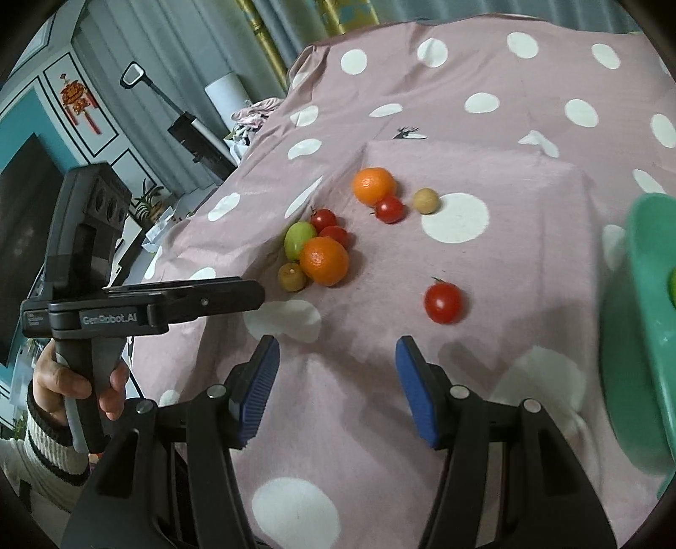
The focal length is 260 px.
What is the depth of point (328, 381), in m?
0.149
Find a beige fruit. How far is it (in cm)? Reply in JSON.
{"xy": [426, 201], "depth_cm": 23.5}
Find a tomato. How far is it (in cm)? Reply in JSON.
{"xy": [442, 296], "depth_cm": 16.5}
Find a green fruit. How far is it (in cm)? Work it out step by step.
Position in the image: (301, 231)
Endpoints: (285, 253), (309, 223)
Span in pixels = sqrt((309 - 285)**2 + (253 - 223)**2) = 38 px
True span ~ 3.9 cm
Depth = focal length * true span / span in pixels = 260 * 3.9 / 38 = 26.7 cm
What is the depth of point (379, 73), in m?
0.448
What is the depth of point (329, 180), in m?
0.296
